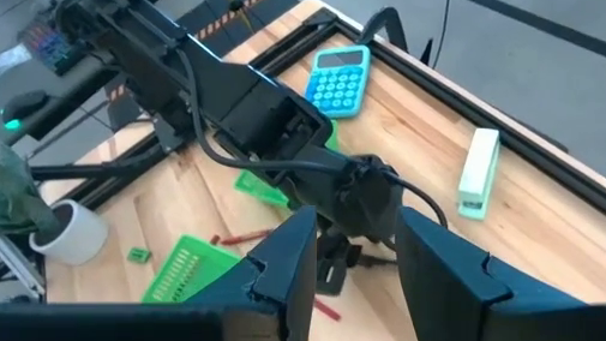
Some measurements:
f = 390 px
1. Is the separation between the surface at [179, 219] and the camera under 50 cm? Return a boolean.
False
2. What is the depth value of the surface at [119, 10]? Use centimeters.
The distance from the camera to the surface at [119, 10] is 36.2 cm.
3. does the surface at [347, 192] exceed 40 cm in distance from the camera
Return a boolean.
False
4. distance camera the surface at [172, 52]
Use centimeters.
The picture puts the surface at [172, 52] at a depth of 35.6 cm.
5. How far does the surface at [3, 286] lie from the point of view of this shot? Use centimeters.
The depth at the surface at [3, 286] is 76.3 cm.
